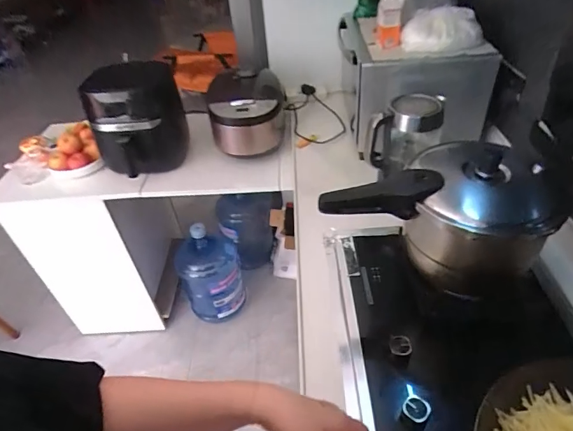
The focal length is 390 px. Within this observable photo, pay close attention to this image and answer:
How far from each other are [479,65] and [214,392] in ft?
3.379

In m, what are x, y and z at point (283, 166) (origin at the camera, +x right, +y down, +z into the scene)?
(-0.009, -0.156, 1.260)

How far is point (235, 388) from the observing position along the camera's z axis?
42.6 cm

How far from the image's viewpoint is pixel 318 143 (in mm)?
1266

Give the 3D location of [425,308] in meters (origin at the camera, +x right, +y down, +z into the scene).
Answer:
(0.278, 0.185, 0.790)

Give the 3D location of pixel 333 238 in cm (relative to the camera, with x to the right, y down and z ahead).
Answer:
(11.3, 5.4, 94.8)

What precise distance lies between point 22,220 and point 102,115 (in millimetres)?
492

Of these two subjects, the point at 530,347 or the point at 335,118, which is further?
the point at 335,118

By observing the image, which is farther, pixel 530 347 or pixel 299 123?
pixel 299 123

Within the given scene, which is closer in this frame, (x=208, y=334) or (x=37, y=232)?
(x=37, y=232)

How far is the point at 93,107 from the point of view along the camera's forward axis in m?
1.228

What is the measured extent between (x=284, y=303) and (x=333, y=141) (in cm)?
87.2

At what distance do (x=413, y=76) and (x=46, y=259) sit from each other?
1.410 metres

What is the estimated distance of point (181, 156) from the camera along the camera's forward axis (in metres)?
1.197

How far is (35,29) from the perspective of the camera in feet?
5.606

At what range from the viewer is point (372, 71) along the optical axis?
1.054m

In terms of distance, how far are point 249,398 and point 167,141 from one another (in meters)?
0.957

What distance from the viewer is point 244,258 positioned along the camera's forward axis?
1.881 m

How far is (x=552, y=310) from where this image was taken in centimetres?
69.4

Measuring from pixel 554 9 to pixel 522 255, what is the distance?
0.616 m

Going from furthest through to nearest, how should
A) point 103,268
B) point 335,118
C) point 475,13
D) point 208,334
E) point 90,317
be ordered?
point 208,334 → point 90,317 → point 103,268 → point 335,118 → point 475,13

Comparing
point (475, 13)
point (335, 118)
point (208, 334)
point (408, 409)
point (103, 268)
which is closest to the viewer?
point (408, 409)

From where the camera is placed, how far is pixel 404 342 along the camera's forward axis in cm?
69.8
